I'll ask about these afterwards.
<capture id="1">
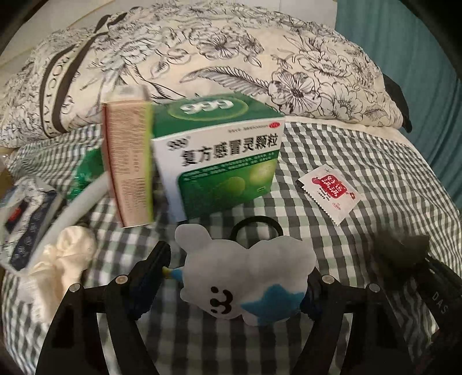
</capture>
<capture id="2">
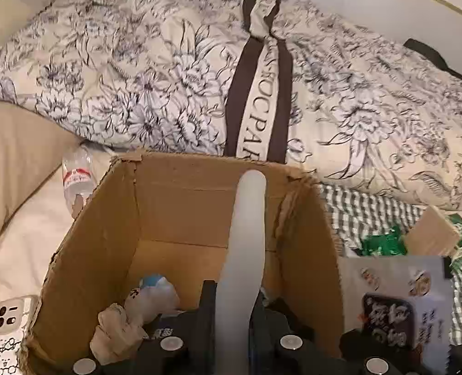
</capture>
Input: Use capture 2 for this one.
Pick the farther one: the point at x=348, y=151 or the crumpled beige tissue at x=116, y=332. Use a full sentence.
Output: As for the point at x=348, y=151 and the crumpled beige tissue at x=116, y=332, the farther away is the point at x=348, y=151.
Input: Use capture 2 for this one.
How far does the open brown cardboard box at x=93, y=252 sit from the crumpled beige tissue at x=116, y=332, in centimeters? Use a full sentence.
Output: Measured point to point, the crumpled beige tissue at x=116, y=332 and the open brown cardboard box at x=93, y=252 are 8.0 centimetres apart.
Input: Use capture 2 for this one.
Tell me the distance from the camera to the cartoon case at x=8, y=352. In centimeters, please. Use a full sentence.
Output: From where the picture was taken, the cartoon case at x=8, y=352 is about 20.9 centimetres away.
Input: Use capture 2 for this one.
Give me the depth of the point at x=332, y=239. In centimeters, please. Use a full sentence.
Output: The point at x=332, y=239 is at a depth of 23.2 centimetres.
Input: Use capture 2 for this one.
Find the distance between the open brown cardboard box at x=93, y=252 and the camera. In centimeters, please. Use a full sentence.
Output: The camera is separated from the open brown cardboard box at x=93, y=252 by 23.8 centimetres.
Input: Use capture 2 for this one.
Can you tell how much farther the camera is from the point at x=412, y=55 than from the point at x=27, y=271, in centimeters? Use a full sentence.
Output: The depth offset of the point at x=412, y=55 relative to the point at x=27, y=271 is 34.8 centimetres.
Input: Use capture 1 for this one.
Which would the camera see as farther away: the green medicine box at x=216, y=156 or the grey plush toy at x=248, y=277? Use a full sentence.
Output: Comparing the green medicine box at x=216, y=156 with the grey plush toy at x=248, y=277, the object at greater depth is the green medicine box.
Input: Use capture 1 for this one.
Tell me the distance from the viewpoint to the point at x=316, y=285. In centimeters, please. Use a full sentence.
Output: Looking through the camera, the point at x=316, y=285 is about 6.7 centimetres away.
